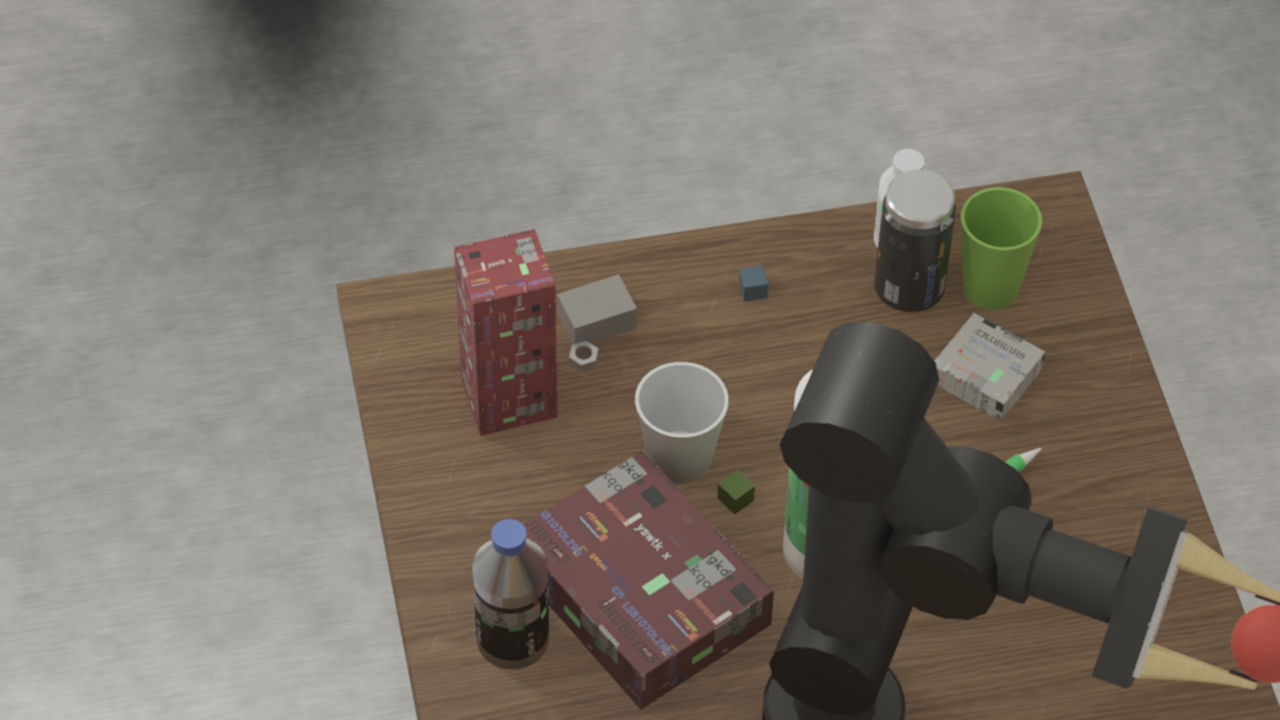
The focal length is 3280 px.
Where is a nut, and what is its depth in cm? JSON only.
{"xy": [581, 350], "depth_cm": 318.3}
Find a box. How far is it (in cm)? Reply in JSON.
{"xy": [507, 331], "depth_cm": 301.0}
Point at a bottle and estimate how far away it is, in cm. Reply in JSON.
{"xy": [511, 598], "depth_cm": 287.8}
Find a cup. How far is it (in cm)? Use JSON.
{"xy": [997, 245], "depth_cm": 323.2}
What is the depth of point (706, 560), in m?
2.98
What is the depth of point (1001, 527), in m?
2.63
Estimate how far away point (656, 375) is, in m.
3.06
